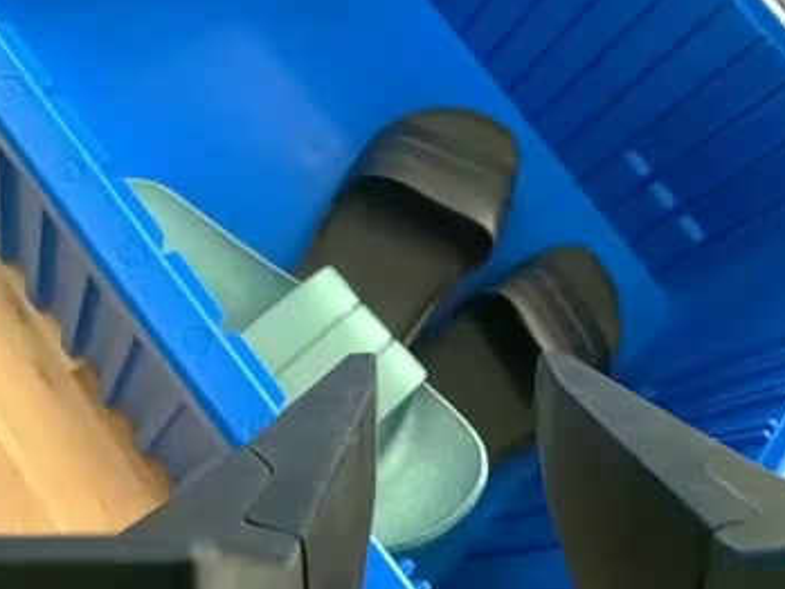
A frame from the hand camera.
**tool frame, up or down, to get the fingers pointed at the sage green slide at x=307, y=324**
In the gripper frame, pointing straight at the sage green slide at x=307, y=324 requires the gripper to move down.

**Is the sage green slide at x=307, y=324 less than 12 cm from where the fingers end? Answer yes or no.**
no

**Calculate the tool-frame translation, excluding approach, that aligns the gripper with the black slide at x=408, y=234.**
To center the black slide at x=408, y=234 on the tool axis, the gripper moves 0.4 cm to the left and 9.6 cm down.

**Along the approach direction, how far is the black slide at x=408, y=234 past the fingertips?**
It's 35.3 cm.

